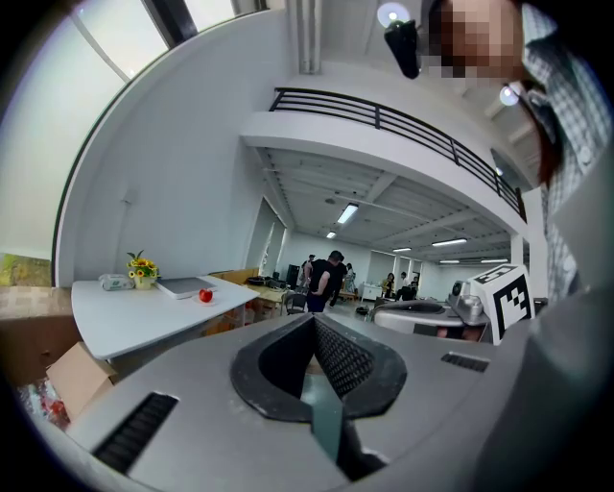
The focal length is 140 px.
Prompt: How much farther than the surface at (198, 177) is the surface at (295, 207) from the camera?
Response: ~3.31 metres

Prompt: How much farther than the surface at (221, 310) is the surface at (186, 231) from the camera?
Response: ~0.40 metres

Prompt: How much farther than the surface at (212, 189) is the surface at (243, 260) from the camera?
Response: ~1.14 metres

Prompt: Can you measure the surface at (198, 177) to the surface at (212, 189)?
Response: ~0.25 metres

